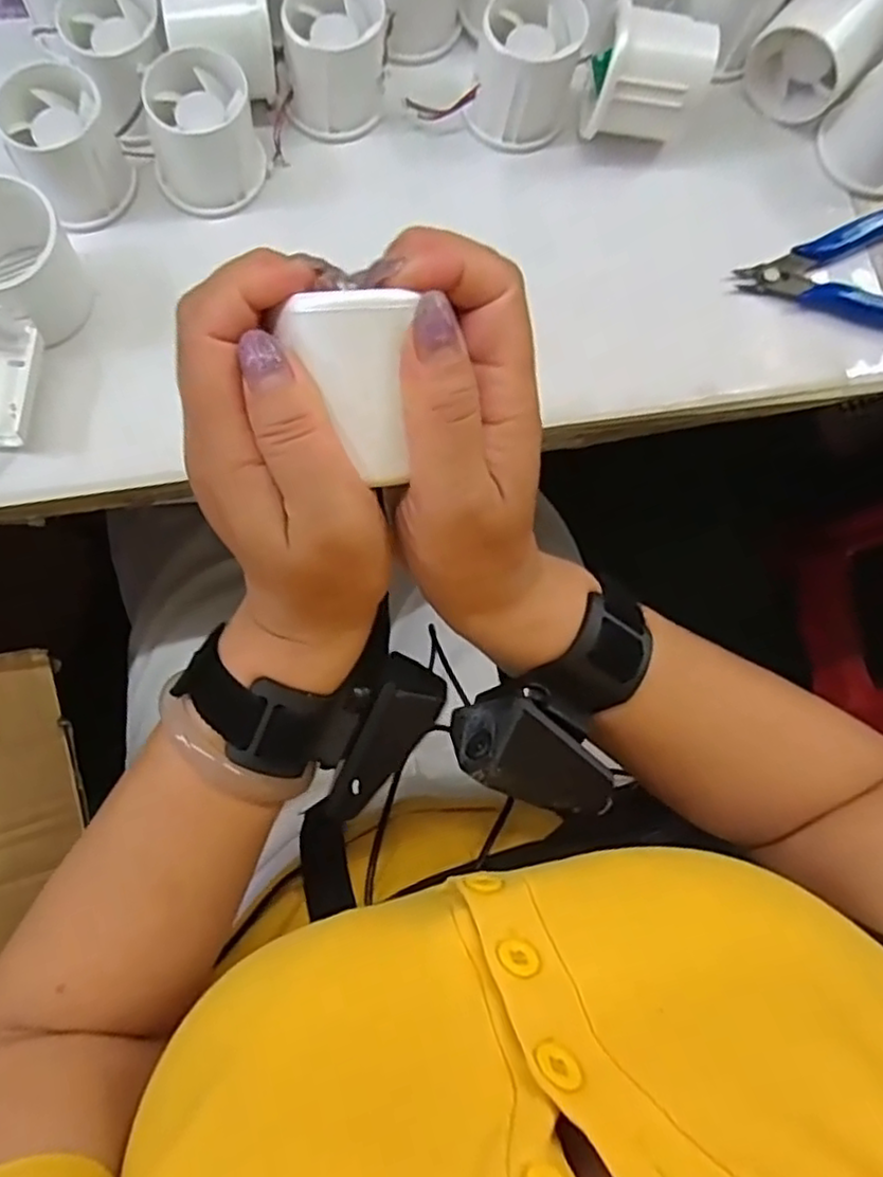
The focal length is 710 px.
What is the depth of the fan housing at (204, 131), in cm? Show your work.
Edges: (184, 47), (226, 216)
Physical span ≈ 9.0 cm
Span in pixels = √((226 - 184)² + (216 - 47)²) = 174 px
Distance = focal length × physical span / span in pixels = 710 × 9.0 / 174 = 36.7 cm
